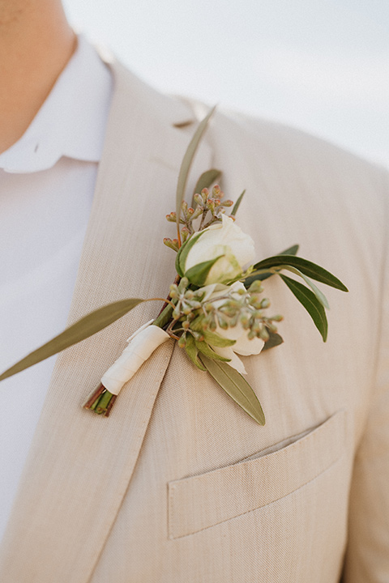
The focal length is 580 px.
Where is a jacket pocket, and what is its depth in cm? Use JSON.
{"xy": [254, 478], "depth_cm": 31.4}
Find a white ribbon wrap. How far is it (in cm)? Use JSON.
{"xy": [134, 356], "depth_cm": 29.8}
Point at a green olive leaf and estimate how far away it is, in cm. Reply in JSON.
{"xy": [235, 387], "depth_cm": 30.3}
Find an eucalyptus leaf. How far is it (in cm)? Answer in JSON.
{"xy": [189, 164], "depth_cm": 31.4}
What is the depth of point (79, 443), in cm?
29.3
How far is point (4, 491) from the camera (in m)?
0.306
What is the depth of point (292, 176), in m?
0.419
